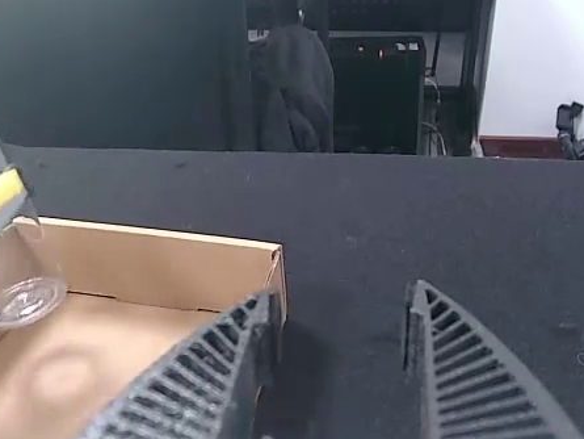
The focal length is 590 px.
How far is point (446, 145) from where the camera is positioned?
1645 mm

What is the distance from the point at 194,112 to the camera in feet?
2.204

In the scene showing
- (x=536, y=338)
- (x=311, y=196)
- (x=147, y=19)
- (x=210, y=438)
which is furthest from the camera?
(x=147, y=19)

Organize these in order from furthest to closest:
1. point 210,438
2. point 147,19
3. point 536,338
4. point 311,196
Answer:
point 147,19 → point 311,196 → point 536,338 → point 210,438

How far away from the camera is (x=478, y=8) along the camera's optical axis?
58.77 inches

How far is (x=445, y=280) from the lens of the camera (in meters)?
0.320

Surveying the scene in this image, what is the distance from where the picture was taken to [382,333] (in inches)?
11.65

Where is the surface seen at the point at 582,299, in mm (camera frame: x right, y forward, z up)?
(151, 298, -42)

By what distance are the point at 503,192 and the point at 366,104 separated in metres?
1.182

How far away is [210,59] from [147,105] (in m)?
0.085

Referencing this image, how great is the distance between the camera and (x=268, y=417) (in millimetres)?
266

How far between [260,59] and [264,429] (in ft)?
2.070

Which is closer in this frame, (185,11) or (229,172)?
(229,172)

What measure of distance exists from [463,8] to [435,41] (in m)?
0.112

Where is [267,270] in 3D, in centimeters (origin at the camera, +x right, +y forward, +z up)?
(-1.2, 29.5, -2.5)

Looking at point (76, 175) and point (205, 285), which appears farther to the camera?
point (76, 175)

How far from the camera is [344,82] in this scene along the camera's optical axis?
1.492m

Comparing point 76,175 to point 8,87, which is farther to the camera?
point 8,87

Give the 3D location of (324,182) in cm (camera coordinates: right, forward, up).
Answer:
(2.2, 40.3, 2.6)

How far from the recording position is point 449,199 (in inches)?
14.76

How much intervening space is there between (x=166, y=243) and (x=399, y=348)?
0.415 feet

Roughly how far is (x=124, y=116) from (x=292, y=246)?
1.224 ft

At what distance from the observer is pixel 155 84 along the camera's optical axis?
2.111 ft
